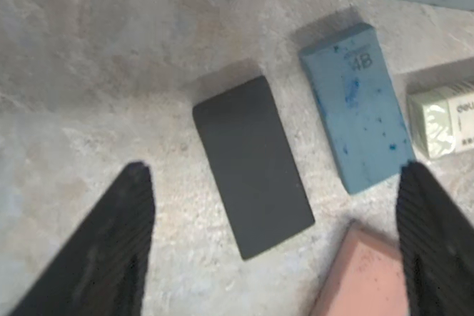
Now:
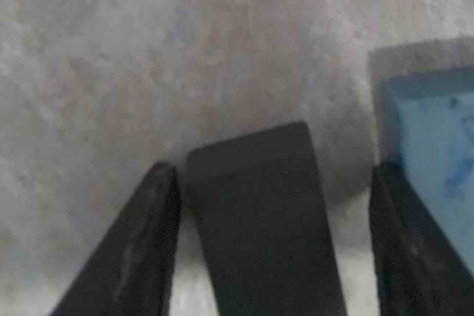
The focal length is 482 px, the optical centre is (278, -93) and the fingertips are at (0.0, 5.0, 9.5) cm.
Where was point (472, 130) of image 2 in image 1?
[352, 61]
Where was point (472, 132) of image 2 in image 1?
[352, 63]
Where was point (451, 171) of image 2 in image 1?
[347, 90]
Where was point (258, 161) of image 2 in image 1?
[237, 107]
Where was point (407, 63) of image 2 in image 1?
[321, 28]
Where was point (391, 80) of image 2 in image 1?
[312, 41]
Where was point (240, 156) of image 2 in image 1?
[226, 104]
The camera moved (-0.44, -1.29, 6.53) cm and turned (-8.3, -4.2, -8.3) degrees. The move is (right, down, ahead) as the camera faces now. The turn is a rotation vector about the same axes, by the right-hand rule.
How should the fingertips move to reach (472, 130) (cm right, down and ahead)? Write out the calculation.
In image 1: (352, 61)
Lens distortion: small
Corrected for the turn = (352, 61) rotated by (8.3, 4.2, 8.3) degrees = (368, 0)
Parallax in y = 0 - 130 = -130 px
Pixels from centre = 0 - (-93) = 93 px
Depth = (focal length * move down - pixels from centre * move ahead) / parallax = (482 * (-1.29) - 93 * 6.53) / (-130) = (-621.78 - 607.29) / (-130) = -1229.07 / (-130) = 9.5 cm
Right of the camera: about 3.8 cm
Down from the camera: about 4.1 cm
Offset = (right, down, depth) - fingertips = (3.8, 4.1, 9.5) - (0.0, 5.0, 9.5) = (3.8, -0.9, 0.0) cm
Is that point where the fingertips would close? maybe
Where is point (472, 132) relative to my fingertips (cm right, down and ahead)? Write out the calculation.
In image 1: (352, 63)
Lens distortion: small
Corrected for the turn = (352, 63) rotated by (8.3, 4.2, 8.3) degrees = (367, 2)
Parallax in y = 2 - 132 = -130 px
Pixels from centre = 2 - (-93) = 95 px
Depth = (focal length * move down - pixels from centre * move ahead) / parallax = (482 * (-1.29) - 95 * 6.53) / (-130) = (-621.78 - 620.35) / (-130) = -1242.13 / (-130) = 9.6 cm
Right of the camera: about 3.9 cm
Down from the camera: about 4.2 cm
Offset = (right, down, depth) - fingertips = (3.9, 4.2, 9.6) - (0.0, 5.0, 9.5) = (3.9, -0.8, 0.1) cm
Is that point where the fingertips would close? maybe
